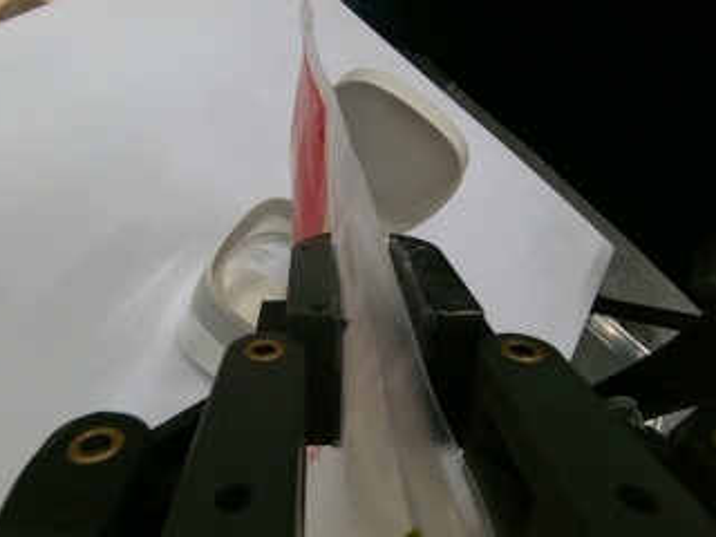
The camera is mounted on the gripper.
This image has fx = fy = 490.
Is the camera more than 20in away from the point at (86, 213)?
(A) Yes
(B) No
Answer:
(B) No
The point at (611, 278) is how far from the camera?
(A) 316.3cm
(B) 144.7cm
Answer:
(B) 144.7cm
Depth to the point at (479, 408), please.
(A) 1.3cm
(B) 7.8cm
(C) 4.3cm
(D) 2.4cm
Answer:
(B) 7.8cm
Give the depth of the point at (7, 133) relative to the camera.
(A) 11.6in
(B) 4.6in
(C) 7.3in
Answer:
(A) 11.6in
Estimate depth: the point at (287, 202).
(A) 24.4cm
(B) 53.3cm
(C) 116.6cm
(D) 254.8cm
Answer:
(A) 24.4cm
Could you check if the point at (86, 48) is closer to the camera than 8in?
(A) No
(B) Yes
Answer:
(A) No
